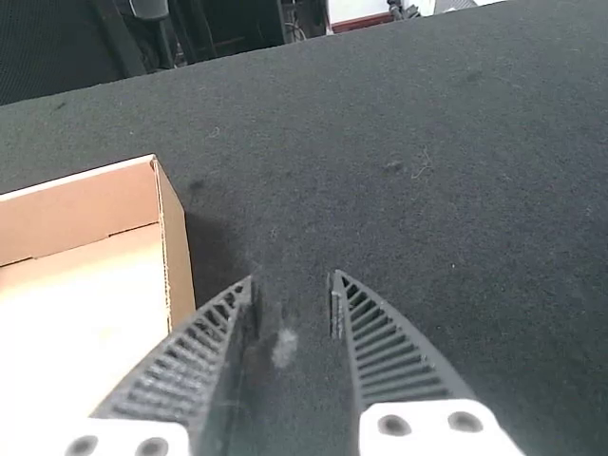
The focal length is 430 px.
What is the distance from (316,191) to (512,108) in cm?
13.9

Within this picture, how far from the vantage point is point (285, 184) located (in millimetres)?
275

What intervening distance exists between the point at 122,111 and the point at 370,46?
0.208 metres

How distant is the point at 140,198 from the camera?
24.3 centimetres

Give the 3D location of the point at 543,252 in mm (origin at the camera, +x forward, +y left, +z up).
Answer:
(220, -125, -15)

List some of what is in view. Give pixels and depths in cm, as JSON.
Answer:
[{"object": "counter", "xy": [457, 142], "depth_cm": 27.2}, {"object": "box", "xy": [176, 237], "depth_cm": 22.8}]

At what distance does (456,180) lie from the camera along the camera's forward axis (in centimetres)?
25.5

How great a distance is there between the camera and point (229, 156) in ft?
0.981

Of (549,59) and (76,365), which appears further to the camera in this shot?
(549,59)

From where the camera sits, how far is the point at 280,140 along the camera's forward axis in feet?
0.983

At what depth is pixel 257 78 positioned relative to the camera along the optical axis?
0.346 metres

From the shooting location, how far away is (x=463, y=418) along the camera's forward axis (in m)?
0.083

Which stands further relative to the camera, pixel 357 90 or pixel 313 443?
pixel 357 90

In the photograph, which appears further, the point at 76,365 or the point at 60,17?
the point at 60,17

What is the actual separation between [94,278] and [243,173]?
0.111 metres

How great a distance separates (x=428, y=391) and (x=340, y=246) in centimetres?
15.2

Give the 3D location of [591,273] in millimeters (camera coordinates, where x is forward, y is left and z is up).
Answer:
(210, -142, -24)

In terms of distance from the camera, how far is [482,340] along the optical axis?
0.200 metres
